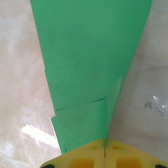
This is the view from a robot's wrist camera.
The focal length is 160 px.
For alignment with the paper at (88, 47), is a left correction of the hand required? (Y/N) Y
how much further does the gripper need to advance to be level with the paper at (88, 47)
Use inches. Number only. 1.8
